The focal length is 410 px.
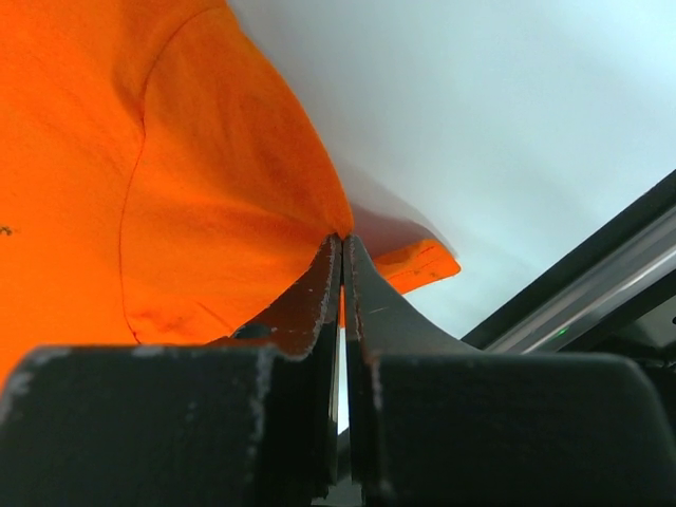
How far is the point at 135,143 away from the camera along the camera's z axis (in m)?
0.196

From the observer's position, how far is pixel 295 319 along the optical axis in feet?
0.285

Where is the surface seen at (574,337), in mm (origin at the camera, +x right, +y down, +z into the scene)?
(129, 50, 216)

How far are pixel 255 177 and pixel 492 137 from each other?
0.375 feet

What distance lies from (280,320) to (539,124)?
152mm

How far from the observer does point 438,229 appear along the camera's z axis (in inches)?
7.92

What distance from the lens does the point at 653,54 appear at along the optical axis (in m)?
0.161

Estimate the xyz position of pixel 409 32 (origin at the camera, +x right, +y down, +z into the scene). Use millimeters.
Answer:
(30, -89, 167)

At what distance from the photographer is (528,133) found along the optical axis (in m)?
0.178

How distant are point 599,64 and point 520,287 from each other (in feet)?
0.353

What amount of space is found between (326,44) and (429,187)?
7.8 centimetres

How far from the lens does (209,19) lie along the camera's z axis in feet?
0.548

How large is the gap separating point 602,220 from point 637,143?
0.037m

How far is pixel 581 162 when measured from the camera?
0.181 m

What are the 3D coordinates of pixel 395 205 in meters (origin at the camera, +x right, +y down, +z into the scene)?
(0.028, -0.020, 0.198)

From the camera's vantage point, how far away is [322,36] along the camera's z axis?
171 millimetres

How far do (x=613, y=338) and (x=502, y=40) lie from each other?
0.542ft

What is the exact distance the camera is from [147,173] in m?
0.202
